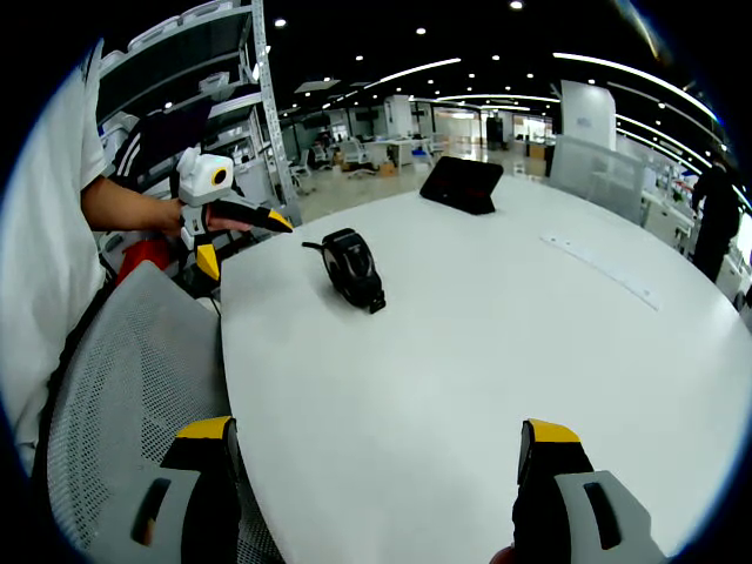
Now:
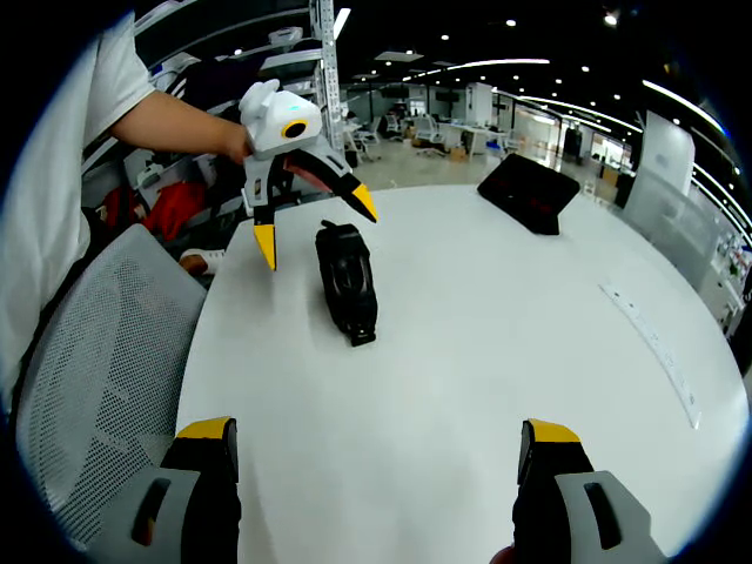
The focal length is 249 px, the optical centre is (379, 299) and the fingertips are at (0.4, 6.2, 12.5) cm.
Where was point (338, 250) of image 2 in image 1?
[341, 248]
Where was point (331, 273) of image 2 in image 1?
[346, 261]
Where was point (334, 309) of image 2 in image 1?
[348, 291]
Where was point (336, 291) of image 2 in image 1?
[352, 275]
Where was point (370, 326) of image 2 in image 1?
[380, 295]
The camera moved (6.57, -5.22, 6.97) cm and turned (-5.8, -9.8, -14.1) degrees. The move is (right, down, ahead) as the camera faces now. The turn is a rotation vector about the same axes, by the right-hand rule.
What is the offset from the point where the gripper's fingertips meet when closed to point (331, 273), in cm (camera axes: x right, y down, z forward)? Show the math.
Same point in image 1: (346, 261)
Lens distortion: small
With the camera's turn undone = (346, 261) rotated by (5.8, 9.8, 14.1) degrees = (402, 233)
Parallax in x = 402 − 331 = 71 px
Pixels from centre = 402 − 379 = 23 px
Depth = (focal length × move right − pixels from centre × move ahead) / parallax = (249 × 6.57 − 23 × 6.97) / 71 = (1635.93 − 160.31) / 71 = 1475.62 / 71 = 20.8 cm
Right of the camera = (x − centre x) × depth / focal length = (331 − 379) × 20.8 / 249 = -4.0 cm
Down from the camera = (y − centre y) × depth / focal length = (273 − 299) × 20.8 / 249 = -2.2 cm
From the fingertips = (right, down, depth) − fingertips = (-4.0, -2.2, 20.8) − (0.4, 6.2, 12.5) = (-4.4, -8.4, 8.3) cm
Between the fingers? no
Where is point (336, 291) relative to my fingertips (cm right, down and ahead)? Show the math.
Same point in image 1: (352, 275)
Lens distortion: small
With the camera's turn undone = (352, 275) rotated by (5.8, 9.8, 14.1) degrees = (404, 249)
Parallax in x = 404 − 336 = 68 px
Pixels from centre = 404 − 379 = 25 px
Depth = (focal length × move right − pixels from centre × move ahead) / parallax = (249 × 6.57 − 25 × 6.97) / 68 = (1635.93 − 174.25) / 68 = 1461.68 / 68 = 21.5 cm
Right of the camera = (x − centre x) × depth / focal length = (336 − 379) × 21.5 / 249 = -3.7 cm
Down from the camera = (y − centre y) × depth / focal length = (291 − 299) × 21.5 / 249 = -0.7 cm
From the fingertips = (right, down, depth) − fingertips = (-3.7, -0.7, 21.5) − (0.4, 6.2, 12.5) = (-4.1, -6.9, 9.0) cm
Between the fingers? no
